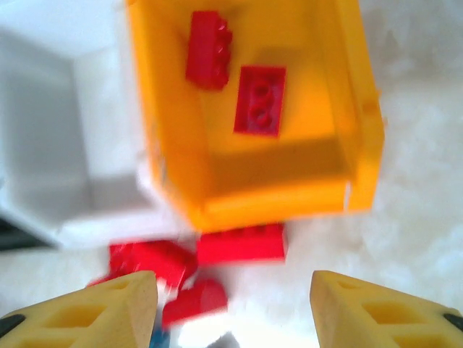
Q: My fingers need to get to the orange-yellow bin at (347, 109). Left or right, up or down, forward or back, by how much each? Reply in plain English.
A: To get to the orange-yellow bin at (347, 109): 65 millimetres to the right, 38 millimetres up and 90 millimetres forward.
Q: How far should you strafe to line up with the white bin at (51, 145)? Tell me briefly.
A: 147 millimetres to the left, more or less.
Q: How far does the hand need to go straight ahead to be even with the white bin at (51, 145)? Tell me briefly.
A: The white bin at (51, 145): 150 millimetres.
